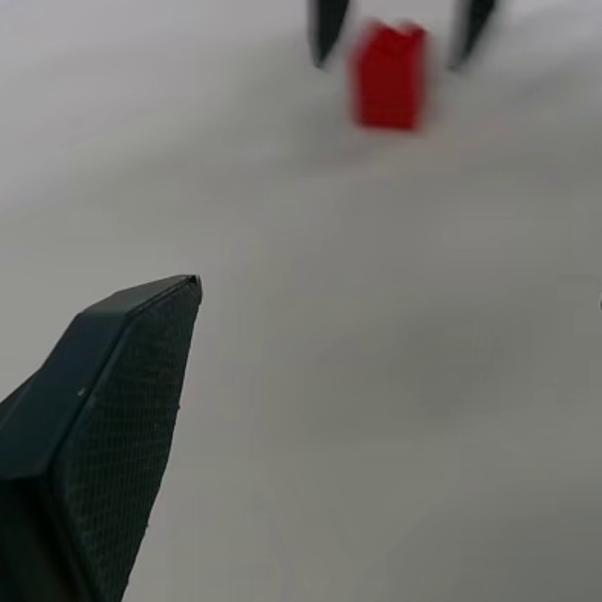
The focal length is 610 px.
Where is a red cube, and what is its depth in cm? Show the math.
Position in the image: (390, 74)
Edges: (389, 25), (389, 130)
Span in the image = 130 - 25 = 105 px
Physical span: about 4.8 cm
Distance from the camera = focal length * physical span / span in the image = 610 * 4.8 / 105 = 27.9 cm
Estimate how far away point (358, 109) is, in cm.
28.8
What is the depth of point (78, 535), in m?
0.060
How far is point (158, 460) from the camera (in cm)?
8.1
